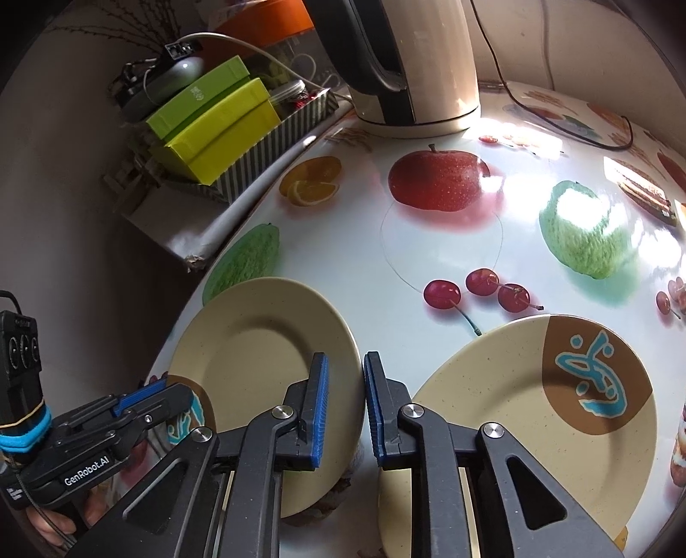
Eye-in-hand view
| estimated depth of the cream plate at column 257, row 351 | 6 inches |
| depth of the point at column 237, row 89 | 9 inches |
| measured distance the point at column 173, row 212 to the cream plate at column 257, row 351 | 14 inches |
| more distant of the point at column 173, row 212 / the point at column 288, row 345 | the point at column 173, row 212 |
| the point at column 150, row 192 depth | 20 inches |
| front-most of the point at column 233, row 172, the point at column 167, row 271 | the point at column 233, row 172 |
| distance between the point at column 237, row 89 and the point at column 167, row 271 | 31 inches |
| distance from the point at column 288, row 345 to the point at column 203, row 347 | 3 inches |
